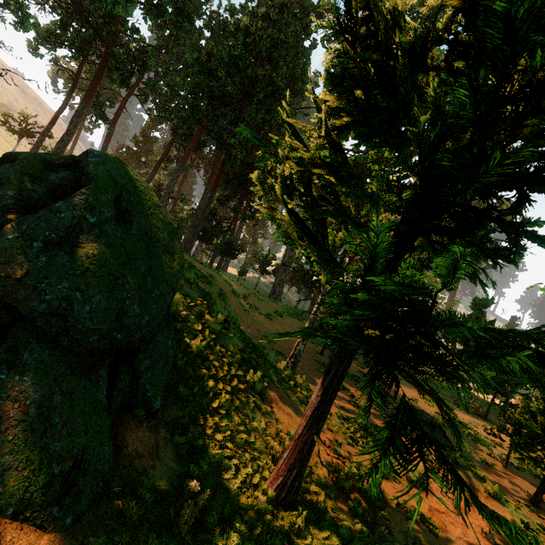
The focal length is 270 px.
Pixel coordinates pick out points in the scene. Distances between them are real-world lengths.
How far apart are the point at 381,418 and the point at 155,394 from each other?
12.1 meters

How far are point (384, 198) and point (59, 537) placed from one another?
14748mm

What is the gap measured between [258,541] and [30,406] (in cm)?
414

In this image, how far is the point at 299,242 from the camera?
5746 mm

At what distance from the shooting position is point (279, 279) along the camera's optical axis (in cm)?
3525

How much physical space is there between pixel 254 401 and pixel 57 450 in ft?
17.1

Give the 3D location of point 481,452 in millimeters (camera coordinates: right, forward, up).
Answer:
(11340, 14781, -9769)

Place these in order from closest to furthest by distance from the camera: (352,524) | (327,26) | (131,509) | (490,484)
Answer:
(131,509)
(327,26)
(352,524)
(490,484)

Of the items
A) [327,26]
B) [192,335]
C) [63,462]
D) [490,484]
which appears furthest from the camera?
[490,484]

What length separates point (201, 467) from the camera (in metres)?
5.15

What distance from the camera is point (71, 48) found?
1018 inches

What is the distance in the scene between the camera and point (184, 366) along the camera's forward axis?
6.83 metres

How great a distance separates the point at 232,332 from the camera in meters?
9.69

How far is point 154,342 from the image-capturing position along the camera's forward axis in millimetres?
5719

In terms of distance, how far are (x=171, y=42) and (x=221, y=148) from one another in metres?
27.6

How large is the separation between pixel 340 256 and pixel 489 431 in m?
18.9

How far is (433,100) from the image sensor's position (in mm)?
3715

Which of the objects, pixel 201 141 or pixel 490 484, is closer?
pixel 490 484

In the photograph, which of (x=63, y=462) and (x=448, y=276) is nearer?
(x=448, y=276)

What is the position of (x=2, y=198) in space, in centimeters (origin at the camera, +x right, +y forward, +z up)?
(-423, 427, 115)

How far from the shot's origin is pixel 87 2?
747 inches

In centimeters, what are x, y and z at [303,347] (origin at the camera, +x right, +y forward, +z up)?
(162, 1421, -393)

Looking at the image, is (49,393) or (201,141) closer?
(49,393)
